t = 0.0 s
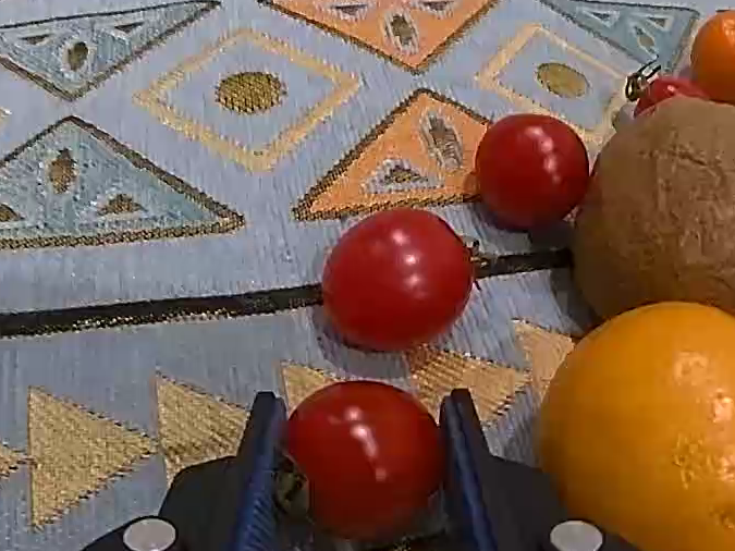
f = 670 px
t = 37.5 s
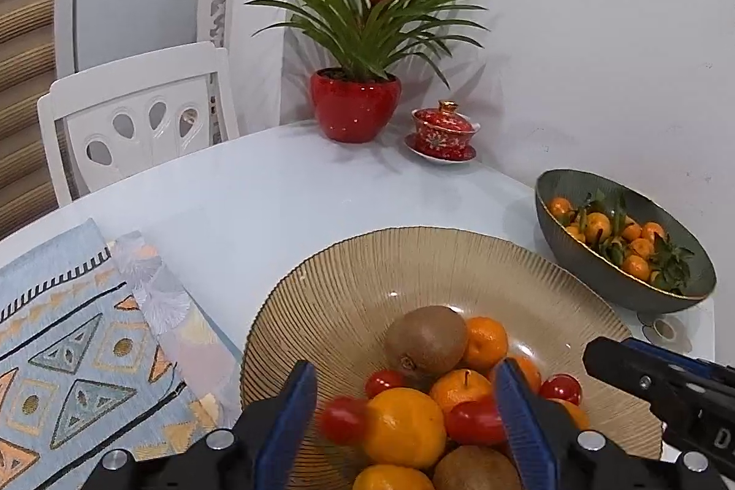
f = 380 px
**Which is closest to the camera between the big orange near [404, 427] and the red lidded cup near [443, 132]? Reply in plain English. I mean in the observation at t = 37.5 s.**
The nearer to the camera, of the big orange near [404, 427] and the red lidded cup near [443, 132], is the big orange.

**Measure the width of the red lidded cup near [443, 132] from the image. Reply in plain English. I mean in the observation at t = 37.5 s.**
To fit around the red lidded cup near [443, 132], the fingers should spread 92 mm.

